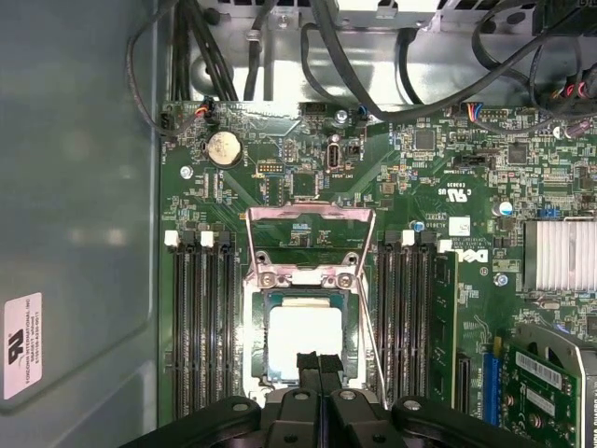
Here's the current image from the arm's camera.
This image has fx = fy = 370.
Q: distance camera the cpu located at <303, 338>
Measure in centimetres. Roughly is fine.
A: Approximately 22 centimetres.
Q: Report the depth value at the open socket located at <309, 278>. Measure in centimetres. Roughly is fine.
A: It's roughly 22 centimetres from the lens.
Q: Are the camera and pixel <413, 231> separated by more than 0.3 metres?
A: no
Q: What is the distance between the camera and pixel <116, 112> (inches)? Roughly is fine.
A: 7 inches.
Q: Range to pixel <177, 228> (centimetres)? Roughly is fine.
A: Approximately 23 centimetres.
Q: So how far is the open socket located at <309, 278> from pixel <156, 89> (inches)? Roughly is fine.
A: Straight line: 6 inches.
